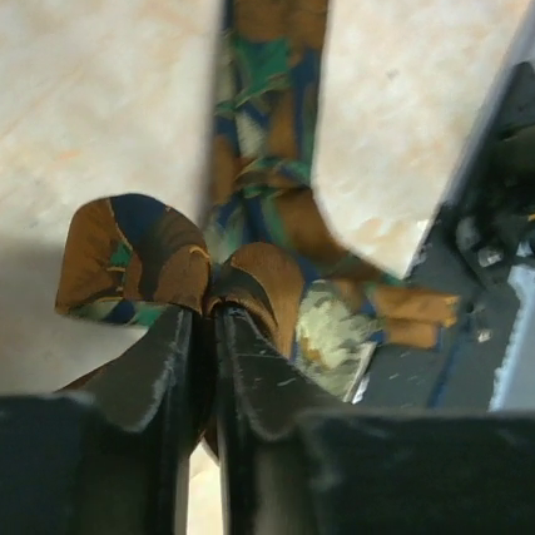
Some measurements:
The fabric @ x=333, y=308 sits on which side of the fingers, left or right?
right
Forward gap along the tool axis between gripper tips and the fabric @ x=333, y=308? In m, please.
0.063 meters
